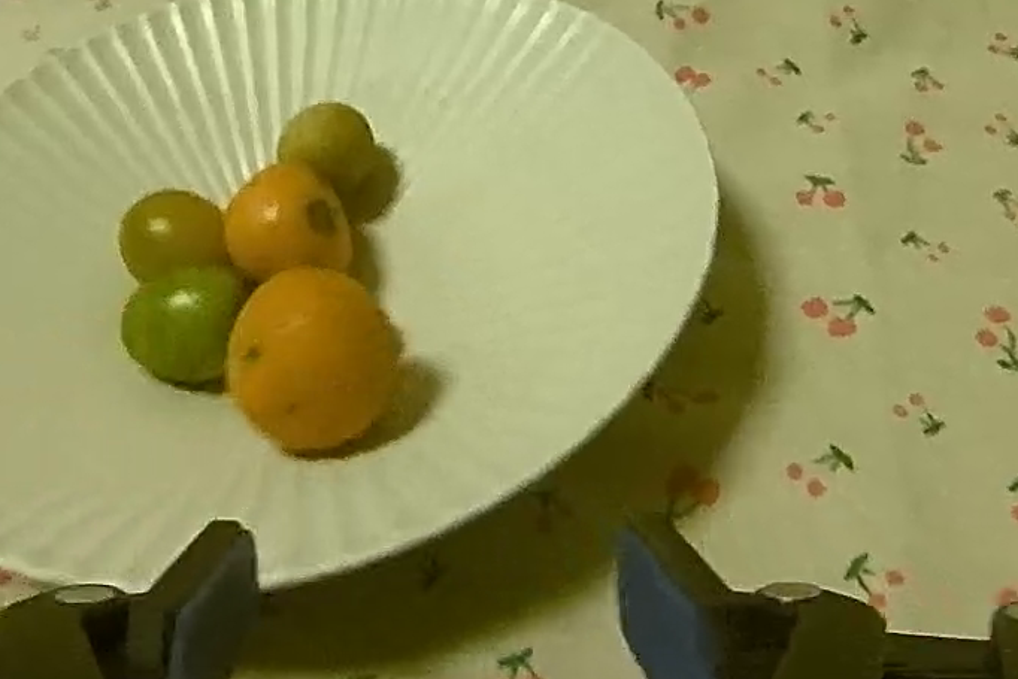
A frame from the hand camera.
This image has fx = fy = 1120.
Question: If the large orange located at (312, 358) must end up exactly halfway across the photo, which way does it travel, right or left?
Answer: right

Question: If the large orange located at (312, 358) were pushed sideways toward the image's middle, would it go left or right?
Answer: right

